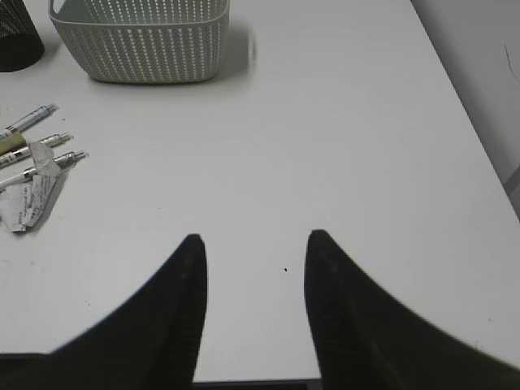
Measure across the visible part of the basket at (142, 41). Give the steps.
Real span ≈ 18.4 cm
Edge pixels: (64, 42), (223, 42)
Span in pixels = 223 − 64 = 159 px
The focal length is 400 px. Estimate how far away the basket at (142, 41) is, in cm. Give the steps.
Distance = focal length × real span / span in pixels = 400 × 18.4 / 159 = 46.3 cm
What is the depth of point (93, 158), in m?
0.438
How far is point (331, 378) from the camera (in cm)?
9.4
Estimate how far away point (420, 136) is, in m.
0.457
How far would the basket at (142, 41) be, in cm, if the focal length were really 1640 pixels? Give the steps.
Distance = focal length × real span / span in pixels = 1640 × 18.4 / 159 = 189.8 cm
